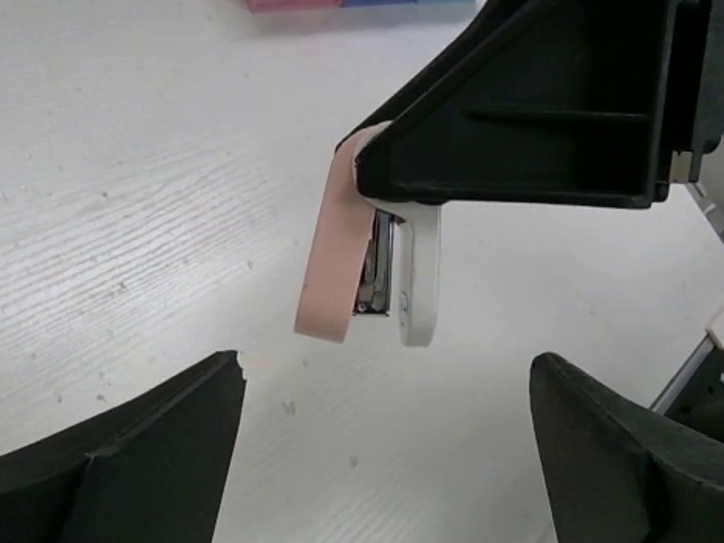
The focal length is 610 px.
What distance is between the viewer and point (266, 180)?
14.59 inches

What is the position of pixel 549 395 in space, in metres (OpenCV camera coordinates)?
(0.040, 0.026, 0.126)

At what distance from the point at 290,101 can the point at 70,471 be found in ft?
1.14

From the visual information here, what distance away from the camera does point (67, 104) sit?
33.5 centimetres

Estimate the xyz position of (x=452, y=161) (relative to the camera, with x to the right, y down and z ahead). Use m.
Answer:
(0.024, -0.029, 0.162)

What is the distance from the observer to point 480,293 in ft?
1.35

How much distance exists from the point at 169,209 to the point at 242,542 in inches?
6.94

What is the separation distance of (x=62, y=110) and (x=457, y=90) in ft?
0.83

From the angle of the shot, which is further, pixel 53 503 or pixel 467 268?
pixel 467 268

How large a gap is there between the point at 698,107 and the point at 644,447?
4.52 inches

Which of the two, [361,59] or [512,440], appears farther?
[361,59]

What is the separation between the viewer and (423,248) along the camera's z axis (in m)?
0.17

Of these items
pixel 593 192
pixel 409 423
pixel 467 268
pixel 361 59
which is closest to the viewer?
pixel 593 192

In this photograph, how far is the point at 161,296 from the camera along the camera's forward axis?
31.7 centimetres

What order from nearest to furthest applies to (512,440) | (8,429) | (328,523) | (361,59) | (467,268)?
(8,429)
(328,523)
(512,440)
(467,268)
(361,59)

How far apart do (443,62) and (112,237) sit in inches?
7.93

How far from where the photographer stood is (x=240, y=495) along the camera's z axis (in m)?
0.30

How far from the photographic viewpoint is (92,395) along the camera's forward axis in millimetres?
286

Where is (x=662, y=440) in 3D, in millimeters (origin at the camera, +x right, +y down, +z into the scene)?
(44, 25, 84)

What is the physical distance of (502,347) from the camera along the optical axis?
401 millimetres

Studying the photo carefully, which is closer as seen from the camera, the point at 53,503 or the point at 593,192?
the point at 53,503

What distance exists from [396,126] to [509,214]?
1.016 ft

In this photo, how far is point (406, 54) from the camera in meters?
0.47
